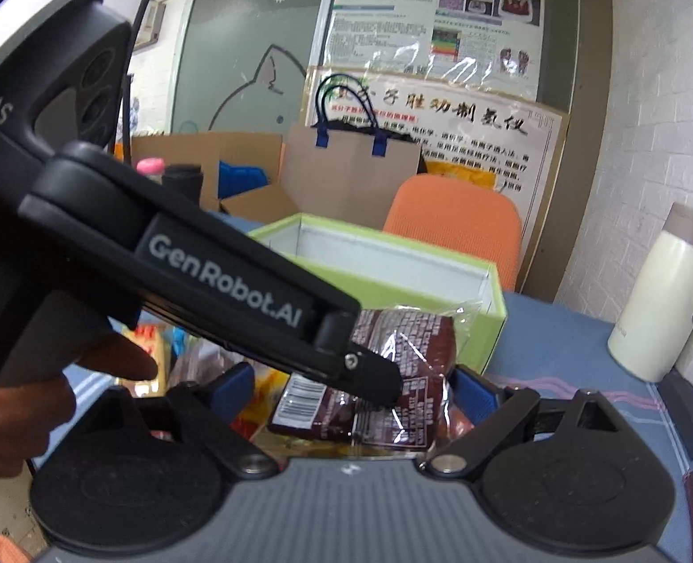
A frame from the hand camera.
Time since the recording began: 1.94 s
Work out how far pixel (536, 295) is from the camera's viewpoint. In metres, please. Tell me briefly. Around 1.11 metres.
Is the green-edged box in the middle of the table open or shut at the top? The green-edged box is open at the top.
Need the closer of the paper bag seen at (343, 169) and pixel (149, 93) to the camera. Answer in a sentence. It looks like the paper bag seen at (343, 169) is nearer.
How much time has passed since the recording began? 1.94 seconds
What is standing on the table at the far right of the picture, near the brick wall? It is a white, bottle-shaped container with a grey top.
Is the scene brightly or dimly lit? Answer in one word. Brightly
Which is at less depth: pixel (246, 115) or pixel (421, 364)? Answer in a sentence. Pretty sure it's pixel (421, 364).
